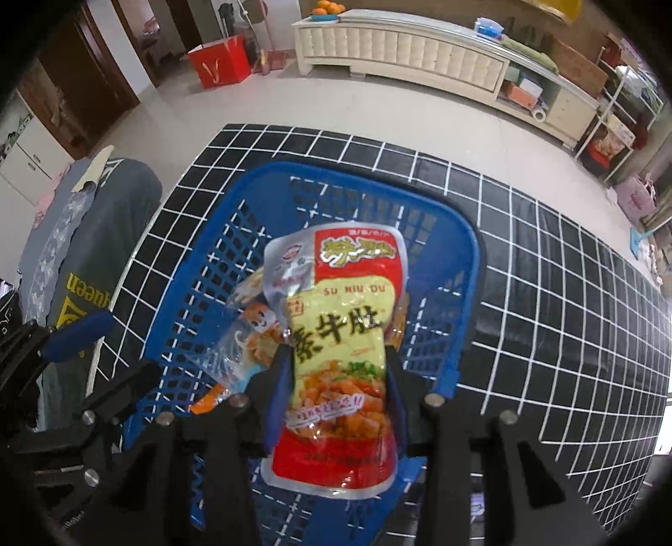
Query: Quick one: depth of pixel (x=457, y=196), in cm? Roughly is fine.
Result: 30 cm.
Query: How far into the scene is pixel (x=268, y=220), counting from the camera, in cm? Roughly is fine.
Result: 21 cm.
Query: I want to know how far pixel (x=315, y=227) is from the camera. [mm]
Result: 141 mm.
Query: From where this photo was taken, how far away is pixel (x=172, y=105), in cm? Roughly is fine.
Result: 130 cm.
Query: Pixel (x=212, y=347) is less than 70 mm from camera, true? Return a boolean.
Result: False
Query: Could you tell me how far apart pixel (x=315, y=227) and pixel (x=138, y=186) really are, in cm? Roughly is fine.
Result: 62 cm.
